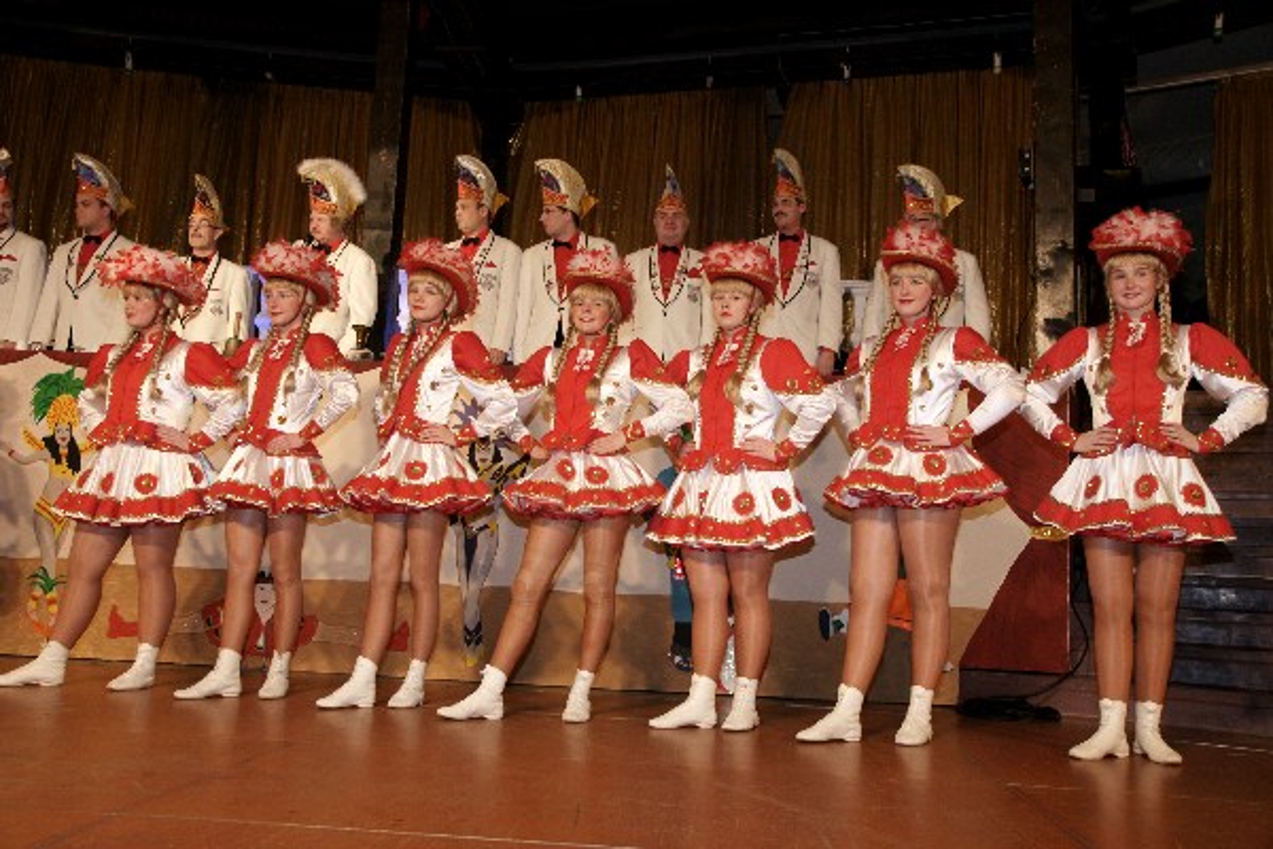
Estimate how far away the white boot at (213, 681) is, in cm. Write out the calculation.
Endpoints: (174, 692), (241, 692)
Actual span ≈ 23.8 cm
Span in pixels = 241 - 174 = 67 px
Focal length ≈ 1060 px
Distance = focal length × actual span / span in pixels = 1060 × 23.8 / 67 = 376.5 cm
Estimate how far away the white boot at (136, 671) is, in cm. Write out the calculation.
Endpoints: (154, 646), (117, 691)
Actual span ≈ 21.5 cm
Span in pixels = √((154 - 117)² + (691 - 646)²) = 58 px
Distance = focal length × actual span / span in pixels = 1060 × 21.5 / 58 = 392.9 cm
